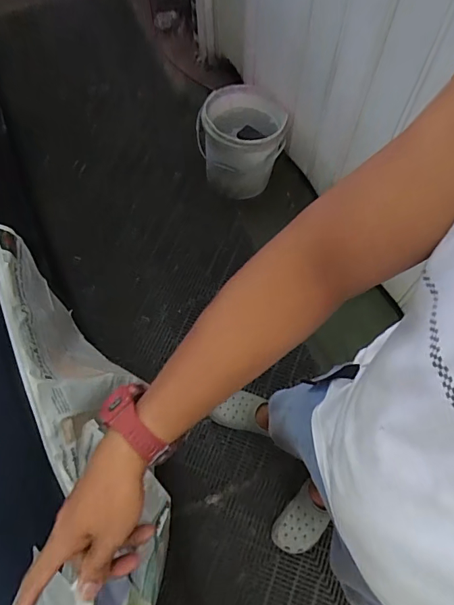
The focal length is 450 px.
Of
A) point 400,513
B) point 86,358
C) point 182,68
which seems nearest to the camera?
point 400,513

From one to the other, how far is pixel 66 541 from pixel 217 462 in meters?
1.053

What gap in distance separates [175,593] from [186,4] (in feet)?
8.953

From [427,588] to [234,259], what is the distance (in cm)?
130.2

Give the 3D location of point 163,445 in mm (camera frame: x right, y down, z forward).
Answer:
(-57, 128, 406)

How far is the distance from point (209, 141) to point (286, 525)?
4.013 ft

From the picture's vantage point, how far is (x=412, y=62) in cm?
123.6

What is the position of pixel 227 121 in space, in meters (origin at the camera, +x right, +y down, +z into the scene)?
(0.001, -0.649, 1.627)

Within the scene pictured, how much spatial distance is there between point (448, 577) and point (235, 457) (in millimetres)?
1160

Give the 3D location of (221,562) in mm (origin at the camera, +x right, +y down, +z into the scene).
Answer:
(-17, 747, 1303)

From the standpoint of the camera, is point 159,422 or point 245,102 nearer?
point 159,422

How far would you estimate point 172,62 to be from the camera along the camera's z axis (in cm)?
216.7

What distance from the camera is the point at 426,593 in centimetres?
32.2

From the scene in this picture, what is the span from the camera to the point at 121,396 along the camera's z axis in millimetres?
421

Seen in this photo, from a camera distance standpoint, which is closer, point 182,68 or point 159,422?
point 159,422

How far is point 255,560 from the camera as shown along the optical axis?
4.282 feet

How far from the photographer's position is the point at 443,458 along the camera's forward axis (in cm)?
28.5

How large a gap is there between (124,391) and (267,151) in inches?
51.16

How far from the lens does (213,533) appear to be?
133.2 centimetres

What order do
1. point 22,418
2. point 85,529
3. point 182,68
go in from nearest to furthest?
point 85,529
point 22,418
point 182,68

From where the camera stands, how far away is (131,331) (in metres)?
1.558

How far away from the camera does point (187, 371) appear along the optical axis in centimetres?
41.2
